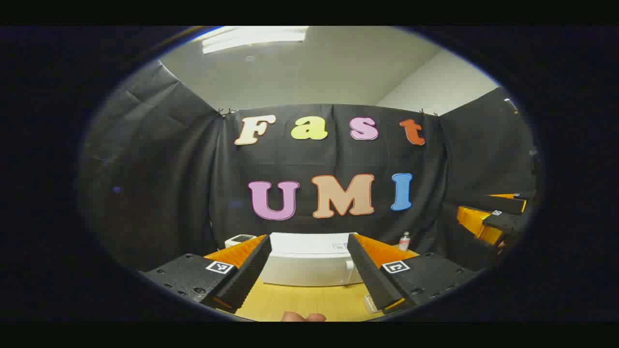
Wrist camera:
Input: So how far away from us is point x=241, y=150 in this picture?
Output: 73.2 cm.
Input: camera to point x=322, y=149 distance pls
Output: 73.2 cm.
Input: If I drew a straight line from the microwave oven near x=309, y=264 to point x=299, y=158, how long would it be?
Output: 52.3 cm.
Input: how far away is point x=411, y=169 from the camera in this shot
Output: 69.5 cm.
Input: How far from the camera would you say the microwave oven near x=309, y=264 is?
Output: 37.4 cm.
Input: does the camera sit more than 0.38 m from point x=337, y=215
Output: Yes.
